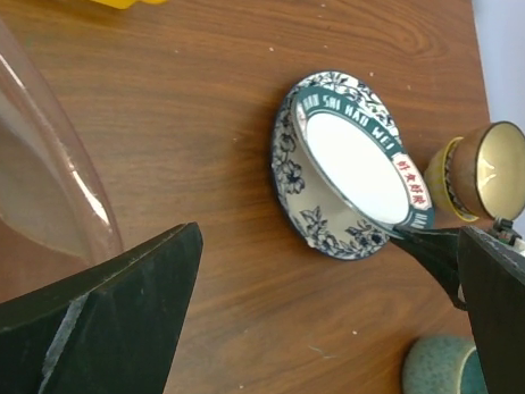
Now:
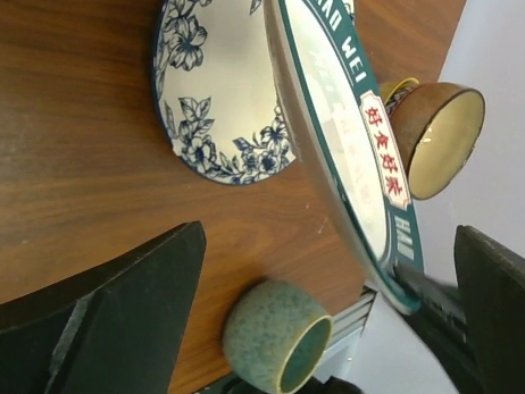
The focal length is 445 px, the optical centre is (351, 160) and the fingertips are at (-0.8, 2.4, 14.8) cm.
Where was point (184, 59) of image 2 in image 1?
[294, 187]
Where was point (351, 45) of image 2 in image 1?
[379, 131]
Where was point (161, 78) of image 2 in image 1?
[286, 202]
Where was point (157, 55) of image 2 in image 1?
[278, 188]
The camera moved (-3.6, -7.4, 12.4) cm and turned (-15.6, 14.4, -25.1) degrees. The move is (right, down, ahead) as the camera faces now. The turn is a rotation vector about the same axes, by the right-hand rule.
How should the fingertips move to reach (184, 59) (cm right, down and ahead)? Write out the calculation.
Match in image 1: (294, 187)
Lens distortion: small
Corrected for the turn = (294, 187) rotated by (15.6, -14.4, 25.1) degrees = (195, 9)
Disparity in y = 9 - 59 = -50 px
Pixels from centre = 9 - 160 = -151 px
Depth = (focal length · move down - pixels from centre · move ahead) / disparity = (445 · (-7.4) - (-151) · 12.4) / (-50) = (-3293 - (-1872.4)) / (-50) = -1420.6 / (-50) = 28.4 cm
Right of the camera = (x - centre x) · depth / focal length = (184 - 351) · 28.4 / 445 = -10.7 cm
Down from the camera = (y - centre y) · depth / focal length = (59 - 160) · 28.4 / 445 = -6.4 cm
Offset = (right, down, depth) - fingertips = (-10.7, -6.4, 28.4) - (-0.8, 2.4, 14.8) = (-9.9, -8.8, 13.6) cm
If I closed now, would that point be between the fingertips? no
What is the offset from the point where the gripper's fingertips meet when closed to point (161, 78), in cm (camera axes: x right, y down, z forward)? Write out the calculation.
Match in image 1: (286, 202)
Lens distortion: small
Corrected for the turn = (286, 202) rotated by (15.6, -14.4, 25.1) degrees = (180, 21)
Disparity in y = 21 - 78 = -57 px
Pixels from centre = 21 - 160 = -139 px
Depth = (focal length · move down - pixels from centre · move ahead) / disparity = (445 · (-7.4) - (-139) · 12.4) / (-57) = (-3293 - (-1723.6)) / (-57) = -1569.4 / (-57) = 27.5 cm
Right of the camera = (x - centre x) · depth / focal length = (161 - 351) · 27.5 / 445 = -11.7 cm
Down from the camera = (y - centre y) · depth / focal length = (78 - 160) · 27.5 / 445 = -5.1 cm
Offset = (right, down, depth) - fingertips = (-11.7, -5.1, 27.5) - (-0.8, 2.4, 14.8) = (-10.9, -7.5, 12.7) cm
If I closed now, would that point be between the fingertips? no
